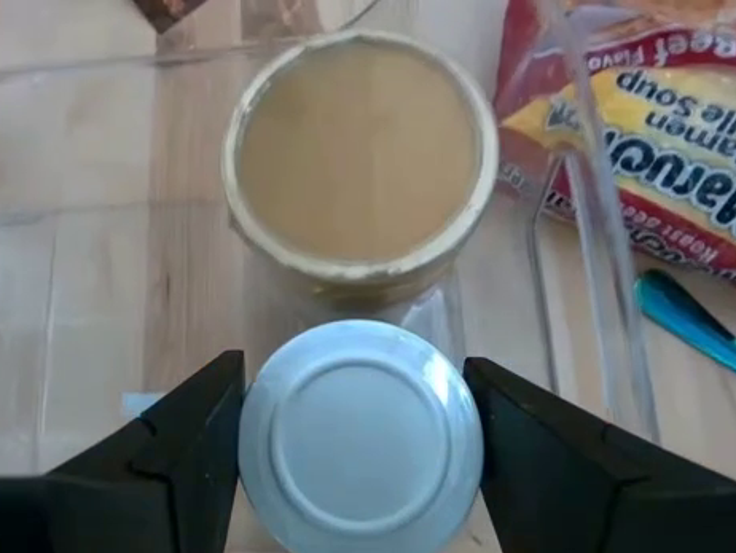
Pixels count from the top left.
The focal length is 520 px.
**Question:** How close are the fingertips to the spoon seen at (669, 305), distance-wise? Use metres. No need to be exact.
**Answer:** 0.16m

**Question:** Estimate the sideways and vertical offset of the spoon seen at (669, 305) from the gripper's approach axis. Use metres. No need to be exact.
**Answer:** right: 0.13m / down: 0.02m

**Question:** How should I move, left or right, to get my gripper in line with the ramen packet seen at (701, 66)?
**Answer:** right

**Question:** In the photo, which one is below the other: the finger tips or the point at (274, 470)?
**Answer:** the point at (274, 470)

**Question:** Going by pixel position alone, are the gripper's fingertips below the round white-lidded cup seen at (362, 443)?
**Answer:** no

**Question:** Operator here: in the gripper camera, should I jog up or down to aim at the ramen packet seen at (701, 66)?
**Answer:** up

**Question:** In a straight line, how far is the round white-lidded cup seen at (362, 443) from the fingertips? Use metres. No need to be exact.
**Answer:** 0.02m

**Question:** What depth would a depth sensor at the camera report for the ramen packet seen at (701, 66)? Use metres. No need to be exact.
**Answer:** 0.18m

